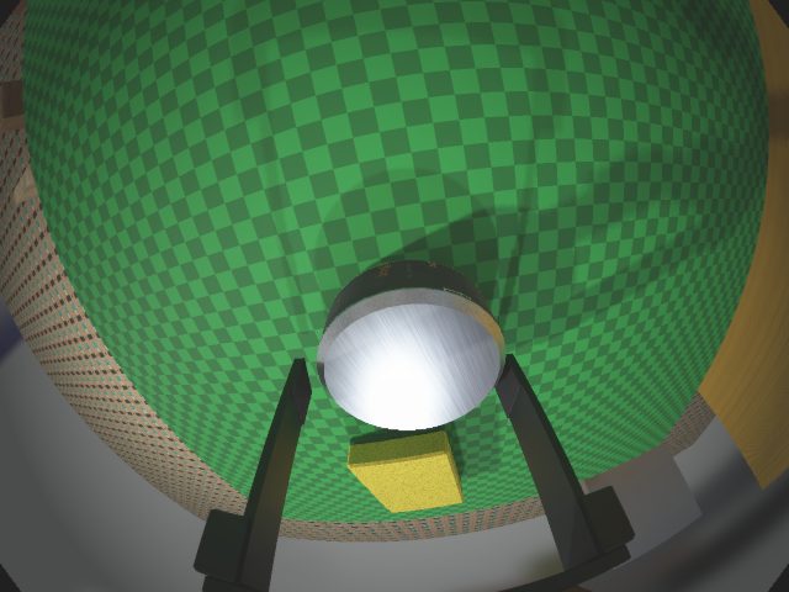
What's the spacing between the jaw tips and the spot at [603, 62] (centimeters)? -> 18.6 centimeters
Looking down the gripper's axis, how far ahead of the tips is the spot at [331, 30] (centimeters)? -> 1.0 centimeters
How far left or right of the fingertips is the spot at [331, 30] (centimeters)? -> 3.1 centimeters to the left
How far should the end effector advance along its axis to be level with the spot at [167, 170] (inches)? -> 0.6 inches
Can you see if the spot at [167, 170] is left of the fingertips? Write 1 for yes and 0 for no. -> 1
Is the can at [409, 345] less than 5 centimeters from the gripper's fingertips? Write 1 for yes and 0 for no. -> 1
